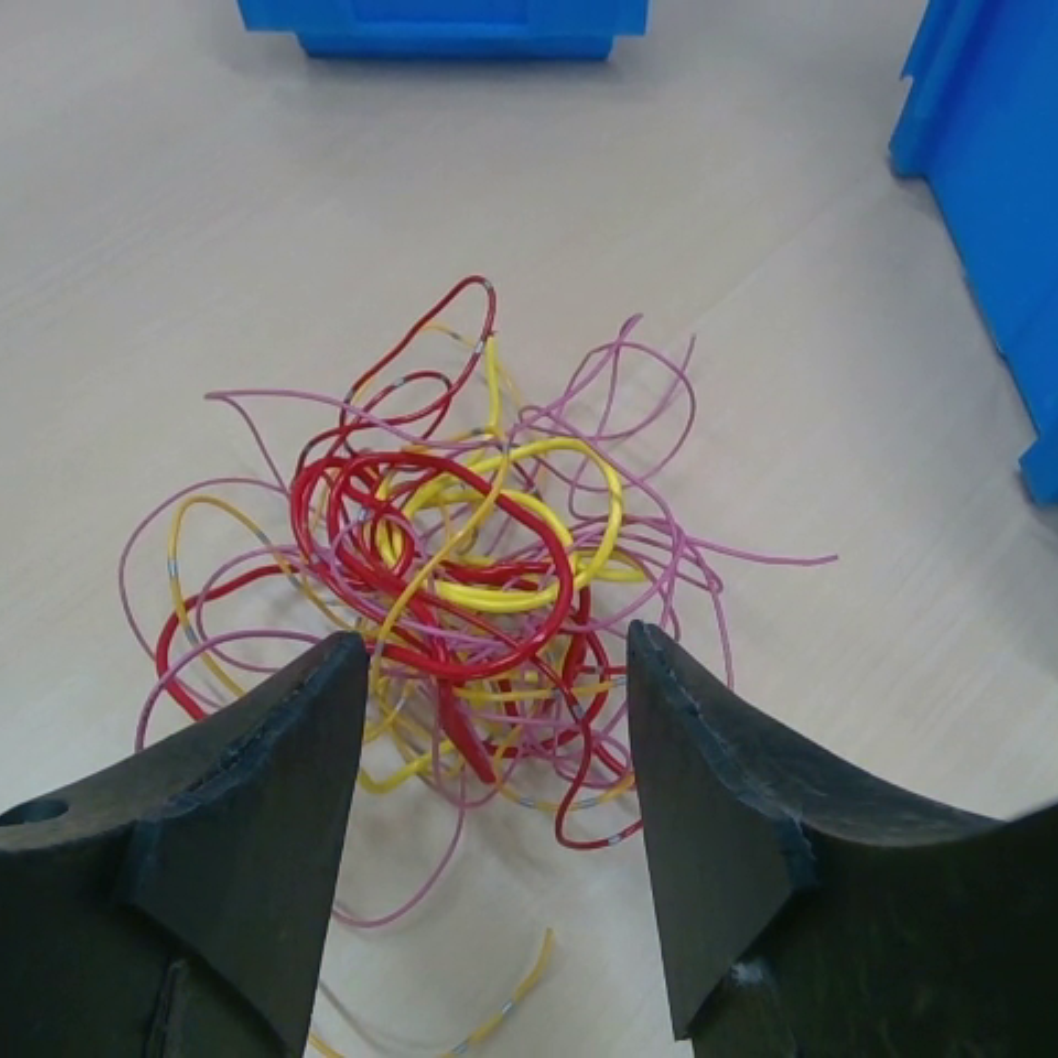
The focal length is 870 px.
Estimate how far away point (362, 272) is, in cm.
30.3
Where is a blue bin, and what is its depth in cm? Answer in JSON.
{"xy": [532, 38], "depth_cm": 32.8}
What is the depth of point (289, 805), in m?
0.10
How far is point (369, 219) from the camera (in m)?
0.31
